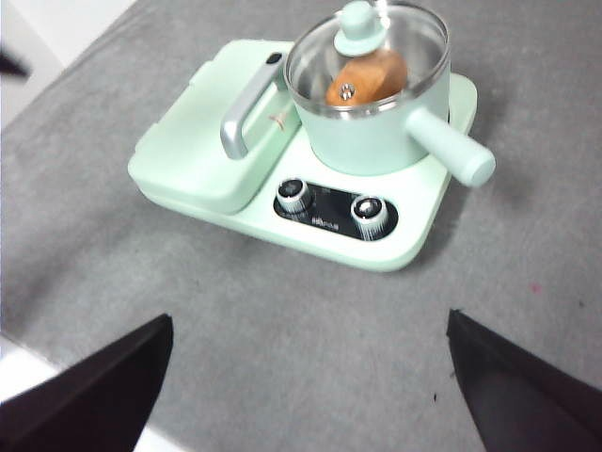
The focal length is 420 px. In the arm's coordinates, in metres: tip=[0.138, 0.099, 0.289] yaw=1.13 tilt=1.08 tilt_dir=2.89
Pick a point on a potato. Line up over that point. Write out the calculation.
Potato: pixel (370, 77)
Where the gripper would land: below the image
Offset right in the image ≈ 0.018 m
Offset up in the image ≈ 0.299 m
Image right, in the arm's axes = (cos(yaw), sin(yaw)) = (cos(1.13), sin(1.13)) = (0.427, 0.904)
Image up, in the arm's axes = (-sin(yaw), cos(yaw)) = (-0.904, 0.427)
Move = offset right × image right + offset up × image up = 0.018 × (0.427, 0.904) + 0.299 × (-0.904, 0.427) = (-0.263, 0.144) m
Target = tip + move = (0.138, 0.099) + (-0.263, 0.144) = (-0.125, 0.243) m
Distance to move = √((-0.263)² + 0.144²) = 0.300 m
Lined up before moving (within 0.02 m)? 0.300 ≥ 0.02, so no
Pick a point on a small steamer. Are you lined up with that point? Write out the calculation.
Small steamer: pixel (377, 131)
Where the gripper would land: below the image
Offset right in the image ≈ 0.016 m
Offset up in the image ≈ 0.251 m
Image right, in the arm's axes = (cos(yaw), sin(yaw)) = (cos(1.13), sin(1.13)) = (0.427, 0.904)
Image up, in the arm's axes = (-sin(yaw), cos(yaw)) = (-0.904, 0.427)
Move = offset right × image right + offset up × image up = 0.016 × (0.427, 0.904) + 0.251 × (-0.904, 0.427) = (-0.220, 0.122) m
Target = tip + move = (0.138, 0.099) + (-0.220, 0.122) = (-0.082, 0.221) m
Distance to move = √((-0.220)² + 0.122²) = 0.252 m
Lined up (within 0.02 m)? 0.252 ≥ 0.02, so no
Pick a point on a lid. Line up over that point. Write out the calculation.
Lid: pixel (368, 51)
Where the gripper would land: below the image
Offset right in the image ≈ 0.021 m
Offset up in the image ≈ 0.306 m
Image right, in the arm's axes = (cos(yaw), sin(yaw)) = (cos(1.13), sin(1.13)) = (0.427, 0.904)
Image up, in the arm's axes = (-sin(yaw), cos(yaw)) = (-0.904, 0.427)
Move = offset right × image right + offset up × image up = 0.021 × (0.427, 0.904) + 0.306 × (-0.904, 0.427) = (-0.268, 0.150) m
Target = tip + move = (0.138, 0.099) + (-0.268, 0.150) = (-0.130, 0.249) m
Distance to move = √((-0.268)² + 0.150²) = 0.307 m
Lined up before moving (within 0.02 m)? 0.307 ≥ 0.02, so no
